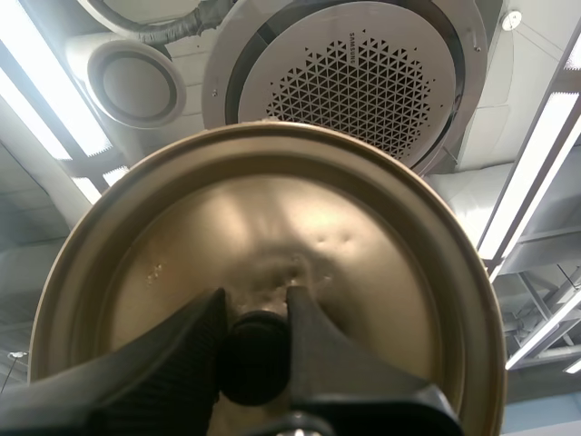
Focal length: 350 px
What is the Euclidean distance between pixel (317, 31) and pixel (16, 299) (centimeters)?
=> 250.9
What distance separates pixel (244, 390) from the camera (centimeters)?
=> 11.4
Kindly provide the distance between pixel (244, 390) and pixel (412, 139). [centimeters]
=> 133.7
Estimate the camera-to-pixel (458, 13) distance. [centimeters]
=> 101.7
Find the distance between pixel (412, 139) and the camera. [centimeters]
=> 132.4
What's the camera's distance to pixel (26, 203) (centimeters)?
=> 246.9
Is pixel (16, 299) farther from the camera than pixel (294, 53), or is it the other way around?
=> pixel (16, 299)
